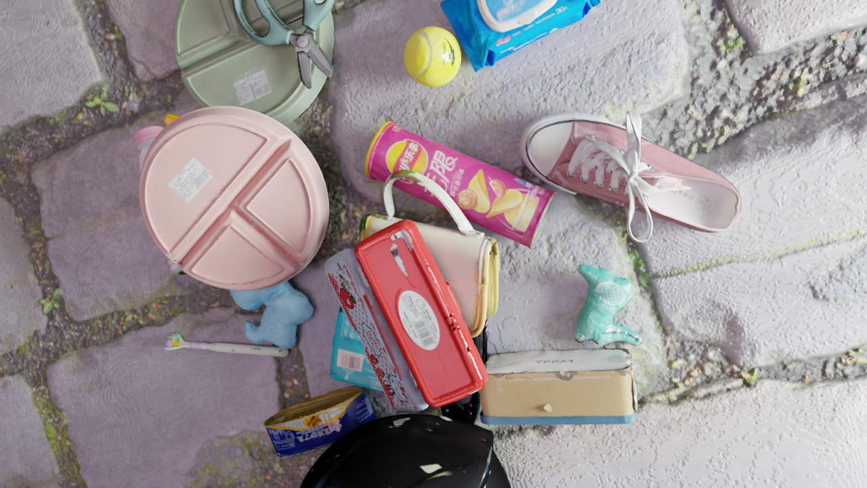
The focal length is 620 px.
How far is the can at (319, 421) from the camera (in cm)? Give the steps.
Opposite edges: (270, 439), (370, 404)
Real span parallel to the image plane: about 13.6 cm
Span in the image = sqrt((370 - 270)^2 + (439 - 404)^2) = 106 px
Depth = focal length * real span / span in the image = 620 * 13.6 / 106 = 79.5 cm
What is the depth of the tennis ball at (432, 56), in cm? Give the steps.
Opposite edges: (432, 26), (432, 87)
Real span parallel to the image plane: about 6.9 cm
Span in the image = 87 - 26 = 61 px
Depth = focal length * real span / span in the image = 620 * 6.9 / 61 = 70.1 cm
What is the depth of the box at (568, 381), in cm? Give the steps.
Opposite edges: (480, 390), (636, 388)
Real span parallel to the image plane: about 17.4 cm
Span in the image = sqrt((636 - 480)^2 + (390 - 388)^2) = 156 px
Depth = focal length * real span / span in the image = 620 * 17.4 / 156 = 69.2 cm
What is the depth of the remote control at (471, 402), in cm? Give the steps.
Opposite edges: (485, 332), (445, 416)
Real span parallel to the image plane: about 11.3 cm
Span in the image = sqrt((485 - 445)^2 + (416 - 332)^2) = 93 px
Depth = focal length * real span / span in the image = 620 * 11.3 / 93 = 75.3 cm
